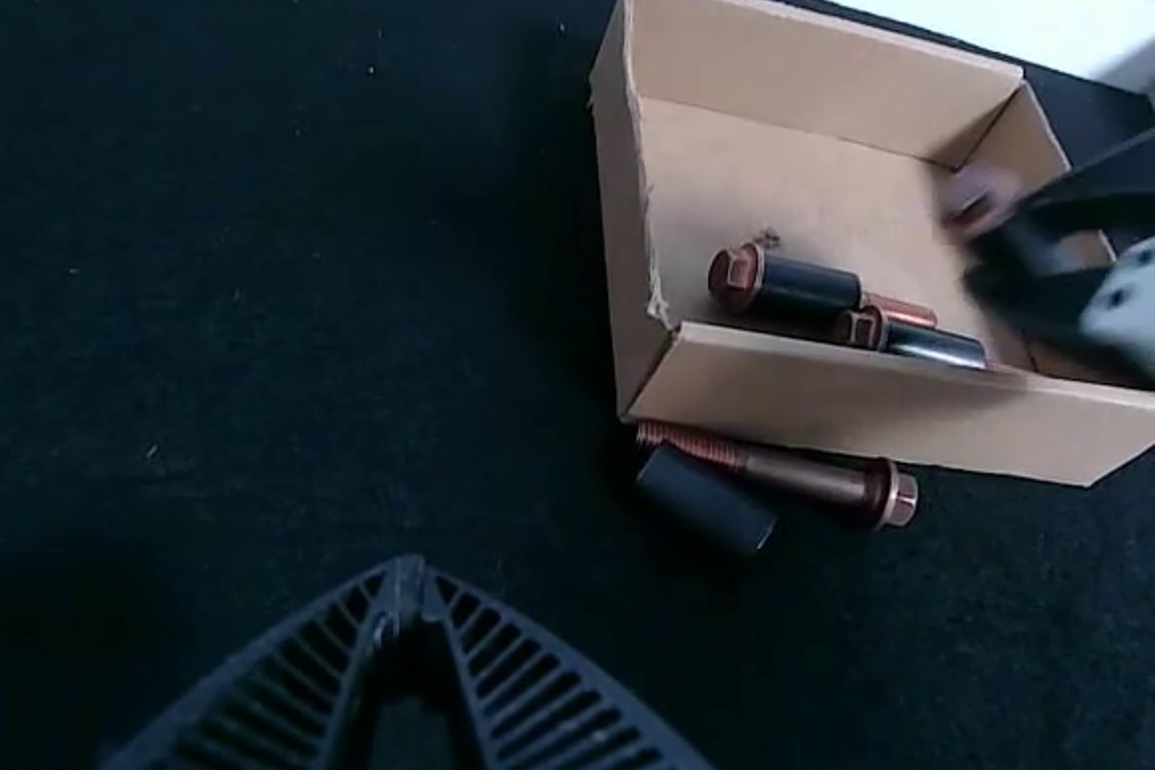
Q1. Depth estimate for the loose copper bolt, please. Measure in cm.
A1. around 22.8 cm

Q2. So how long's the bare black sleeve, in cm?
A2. around 3.4 cm

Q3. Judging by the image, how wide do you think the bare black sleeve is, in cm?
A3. around 1.3 cm

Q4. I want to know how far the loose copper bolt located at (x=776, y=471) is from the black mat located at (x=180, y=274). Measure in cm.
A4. around 15.9 cm

